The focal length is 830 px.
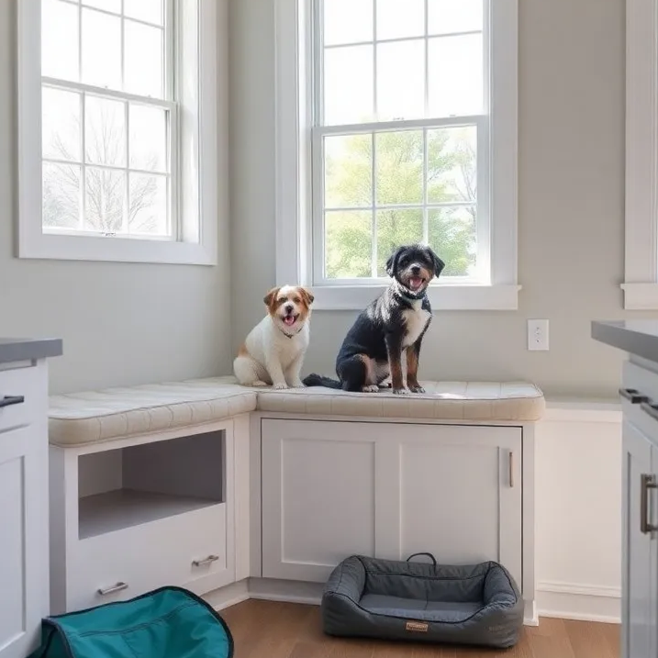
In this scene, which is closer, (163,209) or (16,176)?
(16,176)

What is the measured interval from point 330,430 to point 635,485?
1.34 meters

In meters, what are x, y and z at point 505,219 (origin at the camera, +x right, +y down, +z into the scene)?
(0.67, -0.42, 3.22)

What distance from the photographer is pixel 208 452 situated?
9.67 feet

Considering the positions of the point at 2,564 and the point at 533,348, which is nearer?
the point at 2,564

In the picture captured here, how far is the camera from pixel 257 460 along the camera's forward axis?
2925 mm

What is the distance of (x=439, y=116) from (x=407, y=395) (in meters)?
1.25

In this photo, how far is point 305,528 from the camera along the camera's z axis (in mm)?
2887

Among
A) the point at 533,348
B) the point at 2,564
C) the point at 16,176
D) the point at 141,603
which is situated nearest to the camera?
the point at 2,564

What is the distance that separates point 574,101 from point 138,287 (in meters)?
1.80

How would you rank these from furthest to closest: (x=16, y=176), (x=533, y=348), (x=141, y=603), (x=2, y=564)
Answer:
(x=533, y=348) → (x=16, y=176) → (x=141, y=603) → (x=2, y=564)

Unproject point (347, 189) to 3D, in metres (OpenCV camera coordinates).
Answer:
(0.08, -0.59, 3.51)

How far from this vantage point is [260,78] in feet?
11.6

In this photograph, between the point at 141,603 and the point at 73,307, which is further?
the point at 73,307

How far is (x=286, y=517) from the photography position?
2.90 m

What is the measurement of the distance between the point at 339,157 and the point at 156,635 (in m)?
2.09

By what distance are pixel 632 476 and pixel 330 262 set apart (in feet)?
6.69

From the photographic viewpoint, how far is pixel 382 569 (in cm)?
276

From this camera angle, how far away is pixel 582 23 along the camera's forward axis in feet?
10.3

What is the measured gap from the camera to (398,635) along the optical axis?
2.51 m

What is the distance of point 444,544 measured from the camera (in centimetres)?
277

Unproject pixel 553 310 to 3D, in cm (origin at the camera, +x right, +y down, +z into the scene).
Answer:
(85, -7, 320)

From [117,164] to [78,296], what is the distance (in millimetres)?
582
